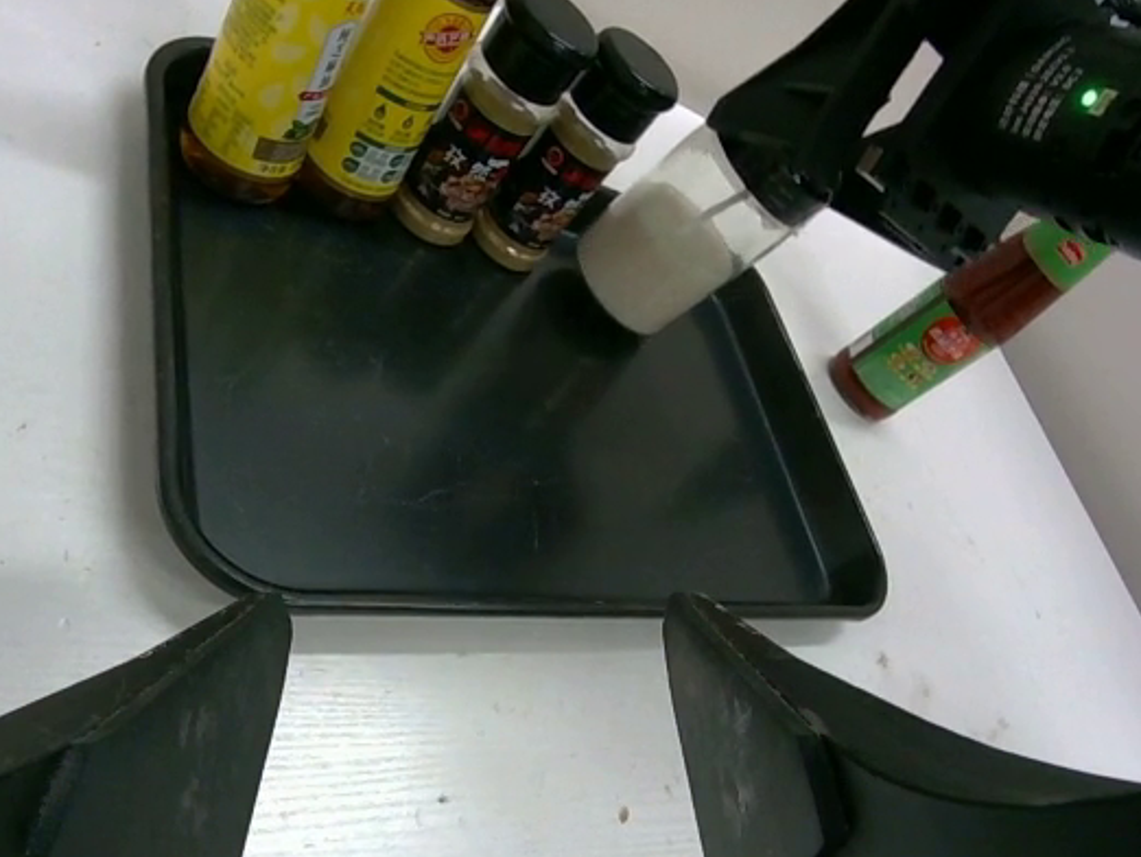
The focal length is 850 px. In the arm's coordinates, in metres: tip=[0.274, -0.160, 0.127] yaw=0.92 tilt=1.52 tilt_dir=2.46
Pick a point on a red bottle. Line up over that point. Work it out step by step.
Red bottle: pixel (984, 302)
Where the gripper would land: (248, 790)
Gap right in the image ≈ 0.328 m
Gap up in the image ≈ 0.297 m
Image right, in the arm's axes = (cos(yaw), sin(yaw)) = (cos(0.92), sin(0.92)) = (0.606, 0.796)
Image up, in the arm's axes = (-sin(yaw), cos(yaw)) = (-0.796, 0.606)
Move = gap right · image right + gap up · image up = 0.328 · (0.606, 0.796) + 0.297 · (-0.796, 0.606) = (-0.038, 0.441) m
Goal = tip + move = (0.274, -0.160) + (-0.038, 0.441) = (0.236, 0.281) m
Length of the move = √((-0.038)² + 0.441²) = 0.443 m
Lined up already (within 0.02 m)? 0.443 ≥ 0.02, so no
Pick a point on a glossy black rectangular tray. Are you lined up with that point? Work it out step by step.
Glossy black rectangular tray: pixel (412, 427)
Where the gripper would land: (248, 790)
Gap right in the image ≈ 0.036 m
Gap up in the image ≈ 0.141 m
Image right, in the arm's axes = (cos(yaw), sin(yaw)) = (cos(0.92), sin(0.92)) = (0.606, 0.796)
Image up, in the arm's axes = (-sin(yaw), cos(yaw)) = (-0.796, 0.606)
Move = gap right · image right + gap up · image up = 0.036 · (0.606, 0.796) + 0.141 · (-0.796, 0.606) = (-0.090, 0.114) m
Goal = tip + move = (0.274, -0.160) + (-0.090, 0.114) = (0.184, -0.046) m
Length of the move = √((-0.090)² + 0.114²) = 0.145 m
Lined up (within 0.02 m)? 0.145 ≥ 0.02, so no
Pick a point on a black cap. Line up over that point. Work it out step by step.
Black cap: pixel (630, 88)
Where the gripper would land: (248, 790)
Gap right in the image ≈ 0.068 m
Gap up in the image ≈ 0.254 m
Image right, in the arm's axes = (cos(yaw), sin(yaw)) = (cos(0.92), sin(0.92)) = (0.606, 0.796)
Image up, in the arm's axes = (-sin(yaw), cos(yaw)) = (-0.796, 0.606)
Move = gap right · image right + gap up · image up = 0.068 · (0.606, 0.796) + 0.254 · (-0.796, 0.606) = (-0.161, 0.208) m
Goal = tip + move = (0.274, -0.160) + (-0.161, 0.208) = (0.113, 0.048) m
Length of the move = √((-0.161)² + 0.208²) = 0.263 m
Lined up already (within 0.02 m)? 0.263 ≥ 0.02, so no
